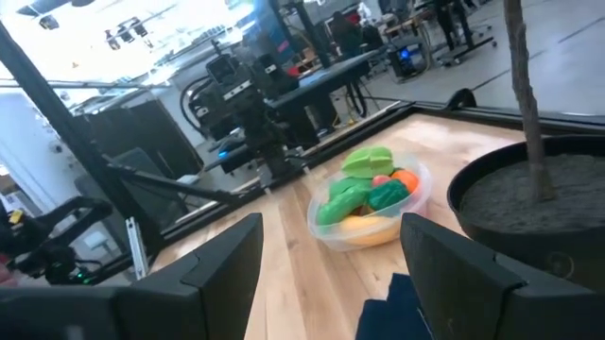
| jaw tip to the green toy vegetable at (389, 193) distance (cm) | 28.9 |
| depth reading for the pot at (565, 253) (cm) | 17.5 |
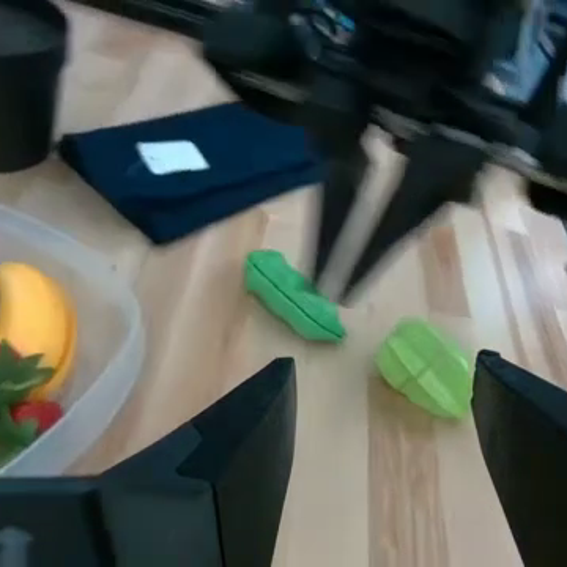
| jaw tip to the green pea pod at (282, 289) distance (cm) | 24.0 |
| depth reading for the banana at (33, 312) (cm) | 26.5 |
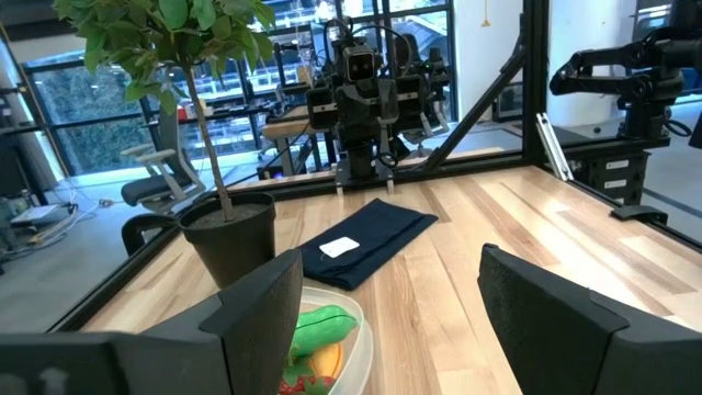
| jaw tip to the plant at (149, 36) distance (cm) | 38.8 |
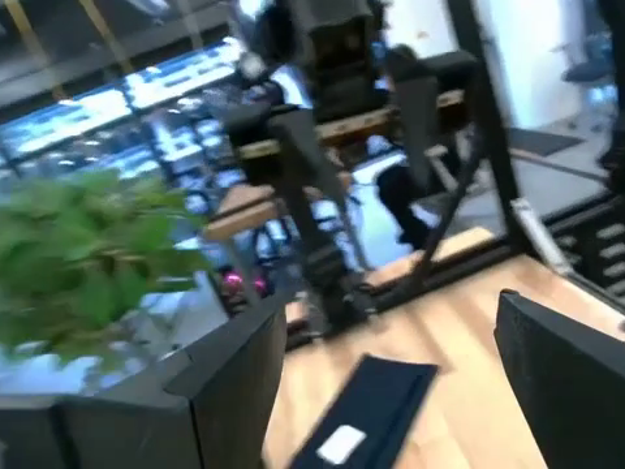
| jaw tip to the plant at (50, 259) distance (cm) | 31.2 |
